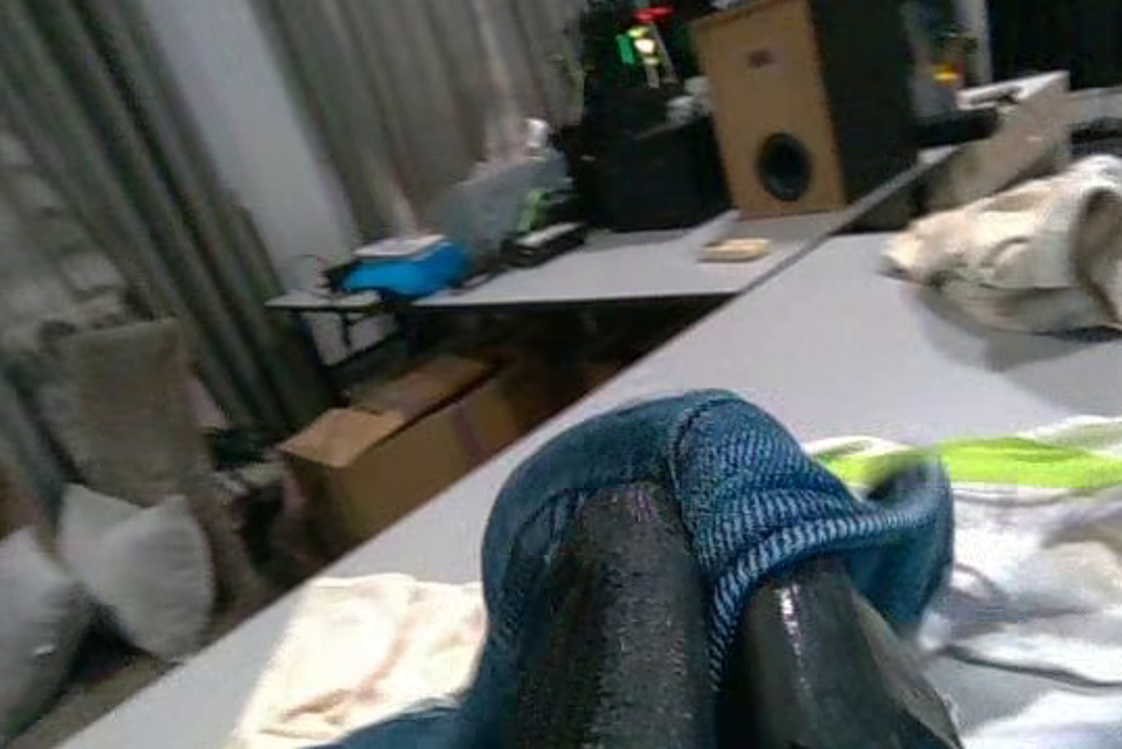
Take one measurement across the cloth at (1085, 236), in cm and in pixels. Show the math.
Actual span ≈ 13.7 cm
Opposite edges: (1085, 159), (1085, 326)
Span in the image = 326 − 159 = 167 px
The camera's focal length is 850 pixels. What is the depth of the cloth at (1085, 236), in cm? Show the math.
Depth = focal length × actual span / span in the image = 850 × 13.7 / 167 = 69.7 cm
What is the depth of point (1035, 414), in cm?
64.0
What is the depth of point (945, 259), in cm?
83.4
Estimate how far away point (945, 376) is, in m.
0.732
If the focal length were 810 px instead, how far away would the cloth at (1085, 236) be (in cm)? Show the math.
Depth = focal length × actual span / span in the image = 810 × 13.7 / 167 = 66.4 cm
